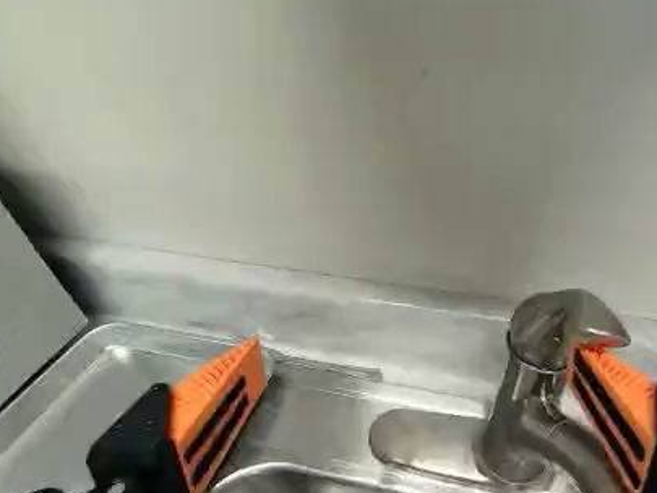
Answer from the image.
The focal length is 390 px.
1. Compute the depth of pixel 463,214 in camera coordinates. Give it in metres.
~0.319 metres
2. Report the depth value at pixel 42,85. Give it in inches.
~16.0 inches
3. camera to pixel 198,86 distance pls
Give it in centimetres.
~34.5 centimetres
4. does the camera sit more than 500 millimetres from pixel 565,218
no
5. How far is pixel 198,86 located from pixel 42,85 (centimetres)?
~16.1 centimetres
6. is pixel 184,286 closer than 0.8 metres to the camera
yes
